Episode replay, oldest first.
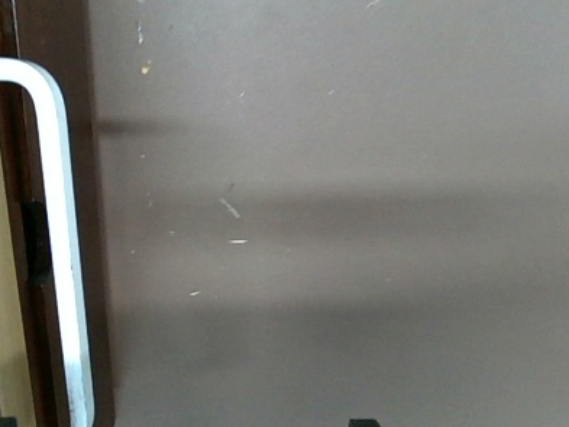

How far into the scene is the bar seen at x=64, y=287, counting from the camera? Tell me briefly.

211 mm from the camera.

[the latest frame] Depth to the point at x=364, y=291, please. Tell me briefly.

About 385 mm from the camera.

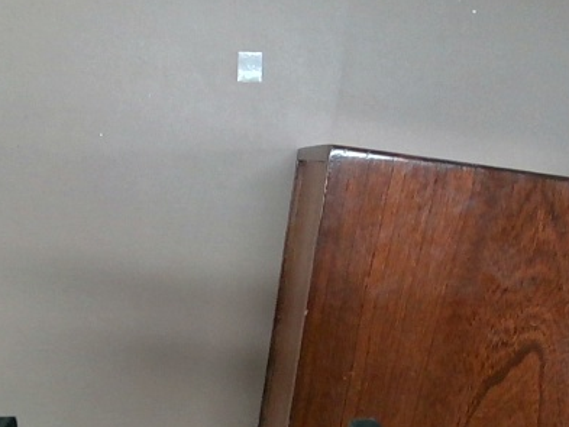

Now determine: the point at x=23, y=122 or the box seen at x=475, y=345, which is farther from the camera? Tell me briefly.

The point at x=23, y=122 is the more distant one.

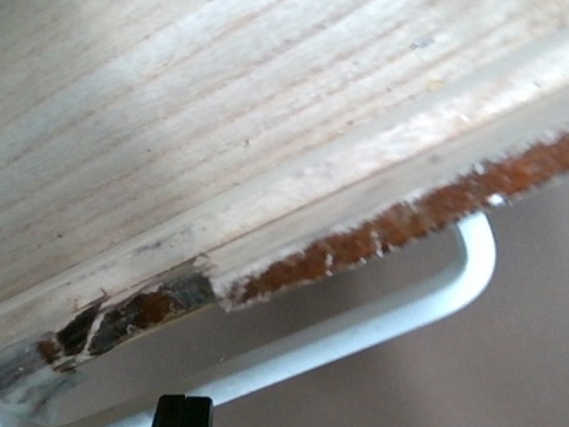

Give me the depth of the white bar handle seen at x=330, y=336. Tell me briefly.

It's roughly 165 mm from the lens.

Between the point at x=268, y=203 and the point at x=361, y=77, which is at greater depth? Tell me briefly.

The point at x=361, y=77 is further.

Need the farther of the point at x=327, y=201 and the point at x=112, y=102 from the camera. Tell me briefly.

The point at x=112, y=102, by depth.

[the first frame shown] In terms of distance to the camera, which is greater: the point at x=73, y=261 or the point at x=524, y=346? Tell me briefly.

The point at x=524, y=346 is the farther one.

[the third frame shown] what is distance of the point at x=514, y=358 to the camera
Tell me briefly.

The depth is 304 mm.

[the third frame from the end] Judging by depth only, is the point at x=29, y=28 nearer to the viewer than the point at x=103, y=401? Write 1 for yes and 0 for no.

1

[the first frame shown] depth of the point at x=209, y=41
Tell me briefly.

It's about 339 mm away.

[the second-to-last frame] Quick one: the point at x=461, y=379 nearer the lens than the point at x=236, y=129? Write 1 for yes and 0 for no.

1

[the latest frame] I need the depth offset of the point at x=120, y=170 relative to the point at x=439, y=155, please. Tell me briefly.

Roughly 57 mm farther from the camera.

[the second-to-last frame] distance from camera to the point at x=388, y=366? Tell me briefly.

It's about 388 mm away.

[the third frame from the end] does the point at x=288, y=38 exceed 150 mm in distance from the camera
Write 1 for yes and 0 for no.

1

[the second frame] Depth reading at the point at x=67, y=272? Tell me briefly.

Somewhere near 568 mm.

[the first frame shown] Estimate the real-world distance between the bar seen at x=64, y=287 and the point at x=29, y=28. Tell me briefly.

It's about 118 mm.

